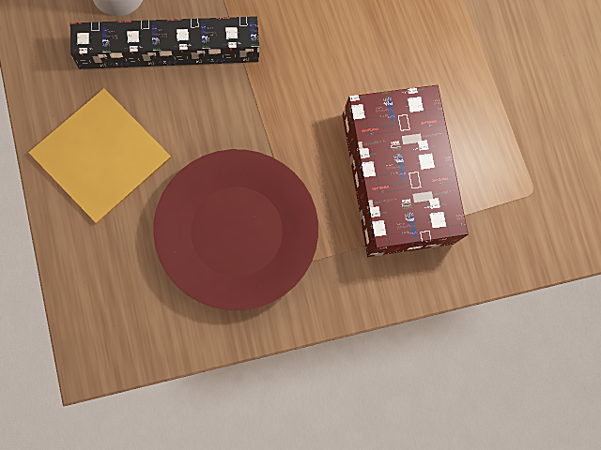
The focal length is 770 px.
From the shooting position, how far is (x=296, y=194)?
0.834 metres

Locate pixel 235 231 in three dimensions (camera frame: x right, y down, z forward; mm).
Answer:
(-71, 7, 834)

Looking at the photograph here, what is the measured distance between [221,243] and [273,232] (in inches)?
2.29

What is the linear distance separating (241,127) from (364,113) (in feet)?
0.473

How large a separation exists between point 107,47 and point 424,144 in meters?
0.355

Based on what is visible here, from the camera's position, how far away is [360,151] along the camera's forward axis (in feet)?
2.631

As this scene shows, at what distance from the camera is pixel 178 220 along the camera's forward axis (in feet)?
2.710

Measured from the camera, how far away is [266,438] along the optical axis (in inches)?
63.34

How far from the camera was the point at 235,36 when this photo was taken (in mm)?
837

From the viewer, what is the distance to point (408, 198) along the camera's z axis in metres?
0.796

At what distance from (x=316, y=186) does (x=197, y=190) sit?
132mm

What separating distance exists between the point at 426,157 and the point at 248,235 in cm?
20.9

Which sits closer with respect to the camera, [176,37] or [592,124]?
[176,37]

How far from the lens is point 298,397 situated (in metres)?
1.629

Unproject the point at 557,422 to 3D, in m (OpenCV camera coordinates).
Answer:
(0.555, 0.427, 1.655)

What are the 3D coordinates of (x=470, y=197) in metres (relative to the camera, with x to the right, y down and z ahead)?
(0.192, -0.031, 0.864)

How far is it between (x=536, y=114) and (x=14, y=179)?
119.8 centimetres

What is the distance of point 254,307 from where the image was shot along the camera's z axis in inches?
31.59

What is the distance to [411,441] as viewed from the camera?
1.627 meters
